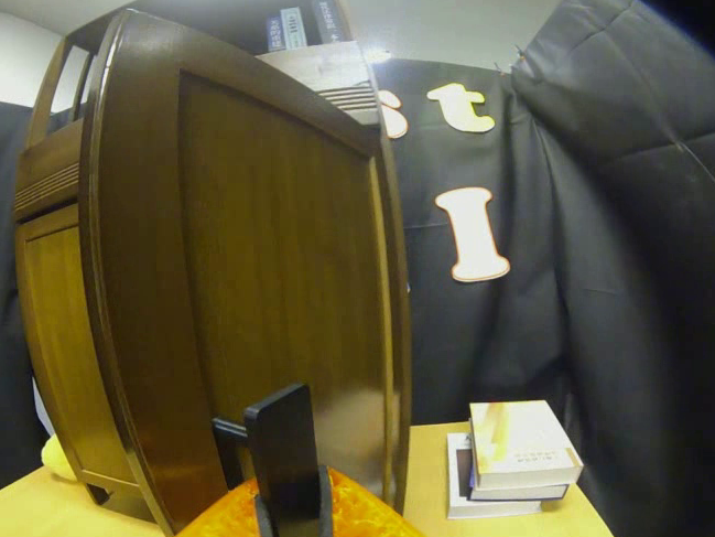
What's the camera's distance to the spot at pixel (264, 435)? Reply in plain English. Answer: The spot at pixel (264, 435) is at a depth of 9.6 cm.
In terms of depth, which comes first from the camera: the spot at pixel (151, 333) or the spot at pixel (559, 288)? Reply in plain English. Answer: In this photo, of the spot at pixel (151, 333) and the spot at pixel (559, 288), the one closer to the camera is the spot at pixel (151, 333).
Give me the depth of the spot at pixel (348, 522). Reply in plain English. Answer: Judging by eye, the spot at pixel (348, 522) is 8.4 cm from the camera.
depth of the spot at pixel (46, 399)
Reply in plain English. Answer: Seen from the camera, the spot at pixel (46, 399) lies at a depth of 36.3 cm.
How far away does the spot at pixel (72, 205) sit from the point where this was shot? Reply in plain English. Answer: The camera sees the spot at pixel (72, 205) at a depth of 35.8 cm.
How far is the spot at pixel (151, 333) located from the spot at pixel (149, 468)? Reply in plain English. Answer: Taking depth into account, the spot at pixel (151, 333) and the spot at pixel (149, 468) are 5.8 cm apart.
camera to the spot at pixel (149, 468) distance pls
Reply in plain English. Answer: The spot at pixel (149, 468) has a depth from the camera of 9.1 cm.
